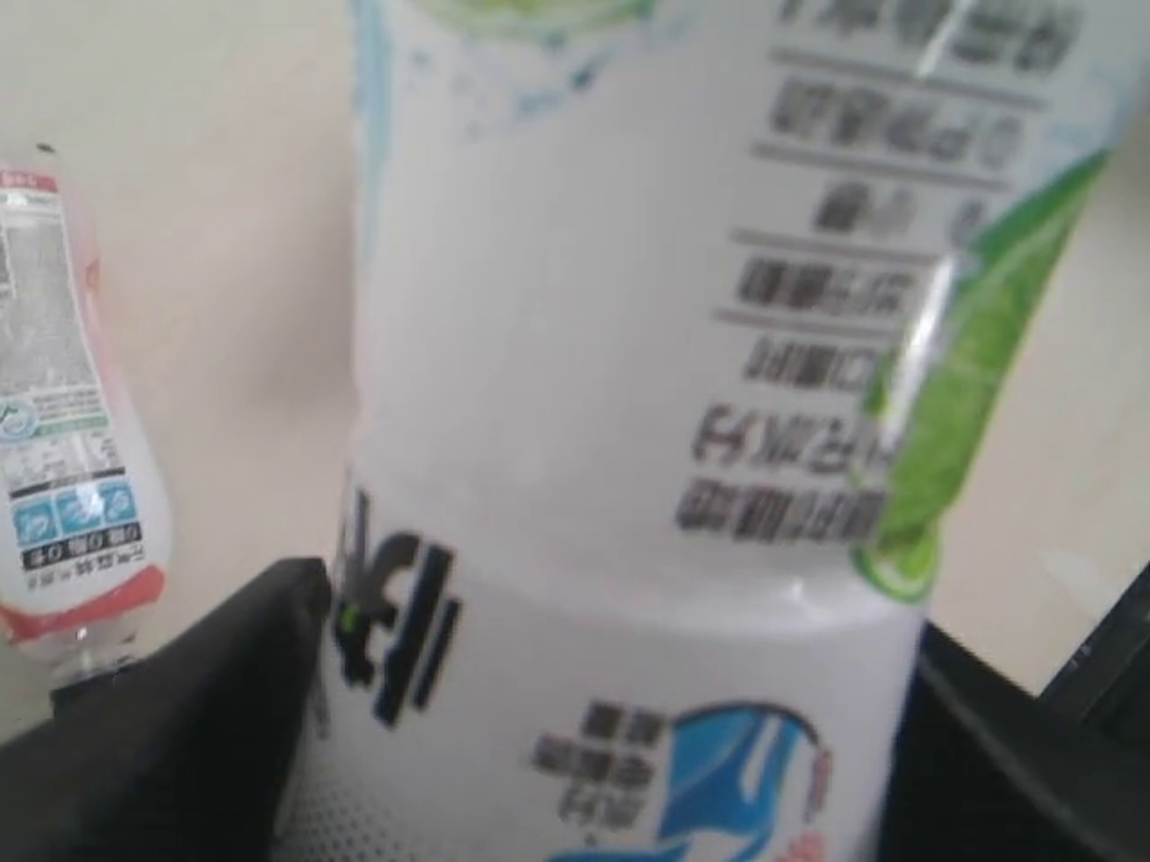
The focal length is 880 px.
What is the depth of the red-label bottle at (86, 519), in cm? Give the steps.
True span ≈ 14.5 cm
Endpoints: (86, 257), (86, 672)
Span in pixels = 672 - 257 = 415 px
Distance = focal length × true span / span in pixels = 880 × 14.5 / 415 = 30.7 cm
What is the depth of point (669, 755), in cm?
6.5
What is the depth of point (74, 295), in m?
0.314
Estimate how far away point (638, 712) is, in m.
0.064
